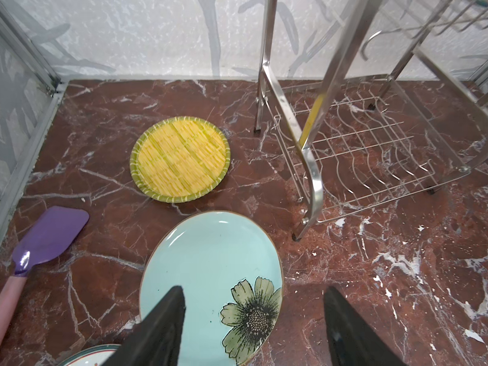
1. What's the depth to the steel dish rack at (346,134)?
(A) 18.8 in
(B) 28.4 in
(A) 18.8 in
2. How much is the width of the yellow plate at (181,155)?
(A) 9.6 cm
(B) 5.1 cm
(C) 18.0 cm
(C) 18.0 cm
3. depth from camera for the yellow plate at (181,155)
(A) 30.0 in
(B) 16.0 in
(B) 16.0 in
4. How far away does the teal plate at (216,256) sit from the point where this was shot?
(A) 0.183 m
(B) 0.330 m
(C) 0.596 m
(B) 0.330 m
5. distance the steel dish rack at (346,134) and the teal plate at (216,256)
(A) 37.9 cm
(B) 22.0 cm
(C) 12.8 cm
(A) 37.9 cm
